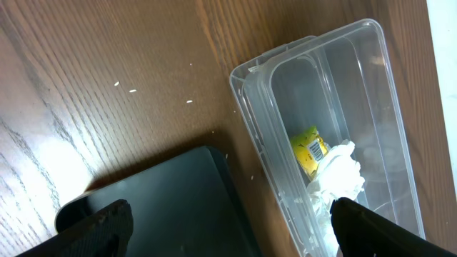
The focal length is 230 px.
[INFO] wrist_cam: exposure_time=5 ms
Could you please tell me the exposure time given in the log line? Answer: The exposure time is 5 ms.
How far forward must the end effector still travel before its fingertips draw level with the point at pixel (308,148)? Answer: 7.7 inches
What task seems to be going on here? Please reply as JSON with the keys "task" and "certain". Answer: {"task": "possibly putting litter into a bin or taking it out", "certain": false}
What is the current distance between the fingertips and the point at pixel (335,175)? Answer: 10.3 inches
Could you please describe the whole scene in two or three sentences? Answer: The photo looks down on a brown wood-grain surface holding a clear plastic bin and a black object with rounded corners. Inside the bin are a yellow-green printed wrapper and a crumpled white item that looks like tissue or thin plastic. Dark gripper fingers show along the bottom edge.
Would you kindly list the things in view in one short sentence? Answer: In view are a clear plastic bin, a yellow-green wrapper, a crumpled white item, a black object with rounded corners, a wood-grain surface and dark gripper fingers.
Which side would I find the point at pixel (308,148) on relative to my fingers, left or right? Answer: Right
